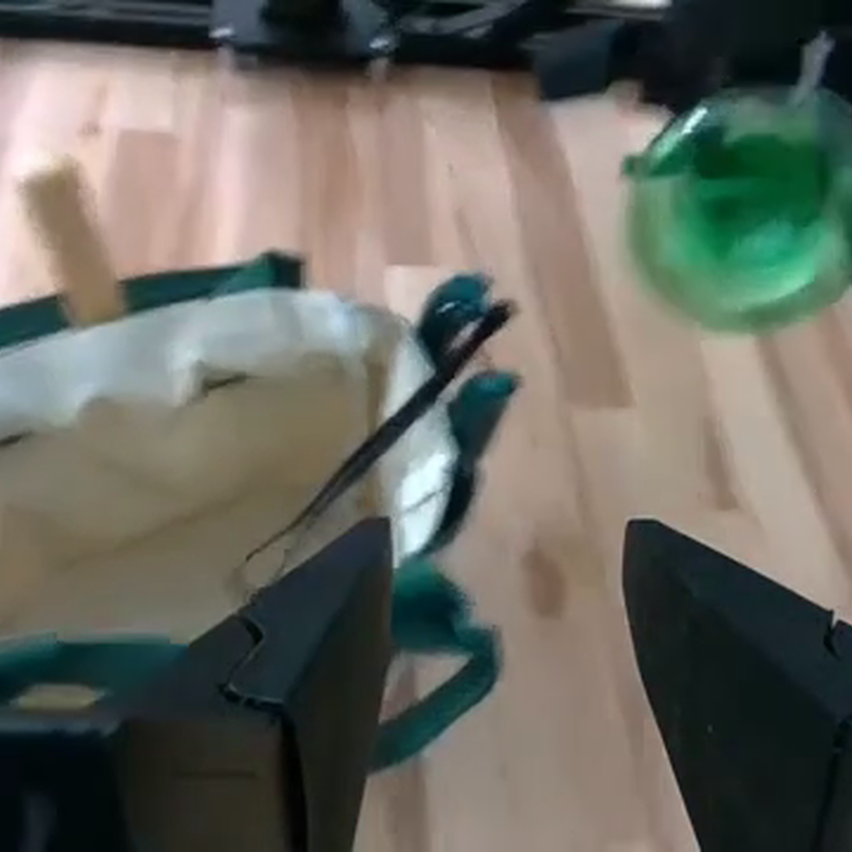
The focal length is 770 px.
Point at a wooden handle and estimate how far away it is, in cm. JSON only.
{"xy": [53, 190], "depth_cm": 21.1}
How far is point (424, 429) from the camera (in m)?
0.233
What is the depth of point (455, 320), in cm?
22.4
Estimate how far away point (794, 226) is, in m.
0.264
